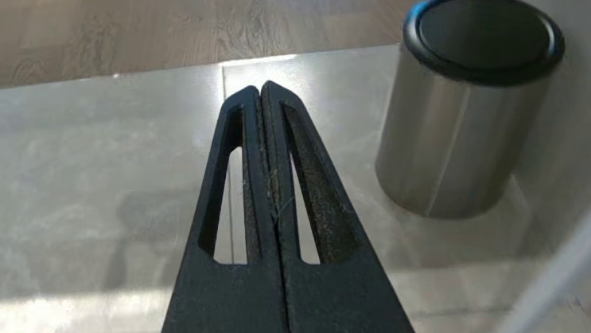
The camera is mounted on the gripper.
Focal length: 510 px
viewer distance to point (309, 88) = 107.0 cm
point (363, 99) distance from viewpoint = 105.5 cm
farther object (point (572, 170) | point (220, 15)) = point (220, 15)
